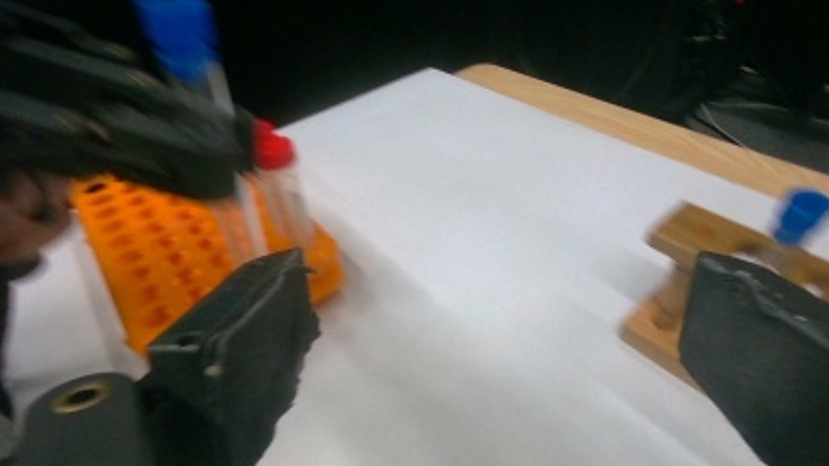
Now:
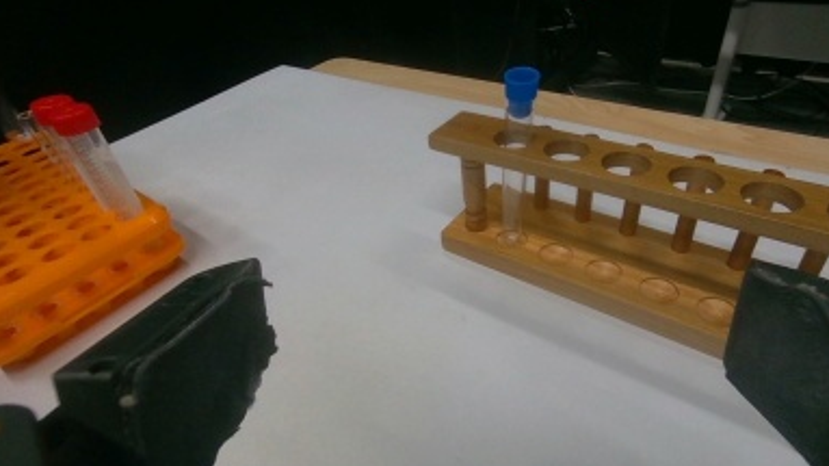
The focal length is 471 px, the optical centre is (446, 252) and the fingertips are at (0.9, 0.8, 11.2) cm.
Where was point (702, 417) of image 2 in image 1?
out of view
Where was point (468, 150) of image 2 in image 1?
[689, 256]
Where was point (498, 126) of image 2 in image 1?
[739, 235]
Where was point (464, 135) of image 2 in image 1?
[691, 239]
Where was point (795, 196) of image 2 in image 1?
out of view
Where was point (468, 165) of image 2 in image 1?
[684, 269]
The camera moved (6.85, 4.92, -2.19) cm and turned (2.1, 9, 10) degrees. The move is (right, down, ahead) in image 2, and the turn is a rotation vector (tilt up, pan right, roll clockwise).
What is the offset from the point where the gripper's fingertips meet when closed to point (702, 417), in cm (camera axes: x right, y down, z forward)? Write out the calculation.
In image 1: out of view, so can't triangulate
Estimated depth: about 21.2 cm
Right of the camera = (x - centre x) * depth / focal length = (702 - 446) * 21.2 / 471 = 11.5 cm
Down from the camera = (y - centre y) * depth / focal length = (417 - 252) * 21.2 / 471 = 7.4 cm
From the fingertips = (right, down, depth) - fingertips = (11.5, 7.4, 21.2) - (0.9, 0.8, 11.2) = (10.6, 6.6, 10.0) cm
Between the fingers? no
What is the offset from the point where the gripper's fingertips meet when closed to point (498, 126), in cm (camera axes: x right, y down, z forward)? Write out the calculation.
In image 1: (739, 235)
Lens distortion: small
Without the rotation = (739, 235) rotated by (-2.1, -9, -10) degrees = (639, 212)
Disparity in x = 639 - 498 = 141 px
Pixels from centre = 639 - 446 = 193 px
Depth = (focal length * move right - pixels from centre * move ahead) / disparity = (471 * 6.85 - 193 * (-2.19)) / 141 = (3226.35 - (-422.67)) / 141 = 3649.02 / 141 = 25.9 cm
Right of the camera = (x - centre x) * depth / focal length = (498 - 446) * 25.9 / 471 = 2.9 cm
Down from the camera = (y - centre y) * depth / focal length = (126 - 252) * 25.9 / 471 = -6.9 cm
From the fingertips = (right, down, depth) - fingertips = (2.9, -6.9, 25.9) - (0.9, 0.8, 11.2) = (2.0, -7.7, 14.7) cm
Between the fingers? no
